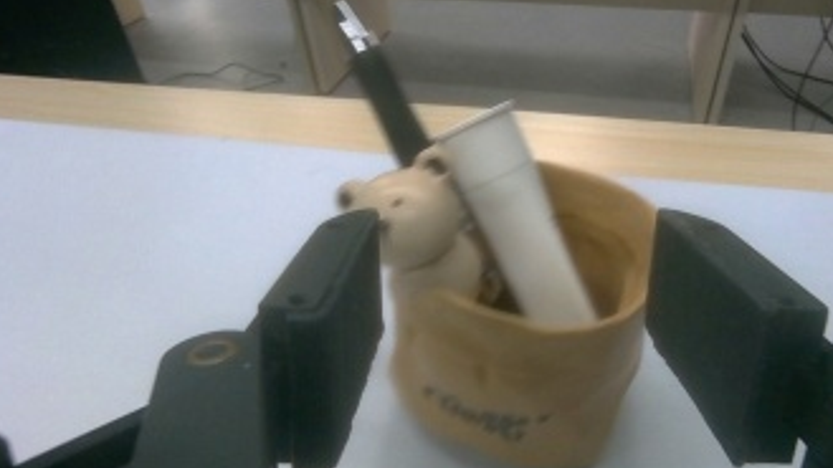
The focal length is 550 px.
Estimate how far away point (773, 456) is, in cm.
7.3
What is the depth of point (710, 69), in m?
1.51
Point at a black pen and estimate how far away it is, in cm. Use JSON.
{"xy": [406, 137], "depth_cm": 15.4}
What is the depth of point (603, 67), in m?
1.92
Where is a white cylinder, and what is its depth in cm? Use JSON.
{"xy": [492, 165], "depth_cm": 15.7}
